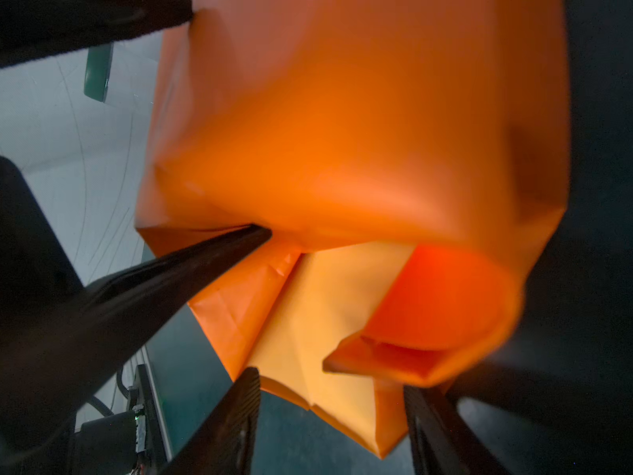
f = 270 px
Quick one: depth of point [274, 401] (m)? 0.162
What's the camera depth reading for point [608, 232] (m)? 0.061
Find how much deeper point [267, 261] is than point [598, 290] in this image. Answer in m. 0.079
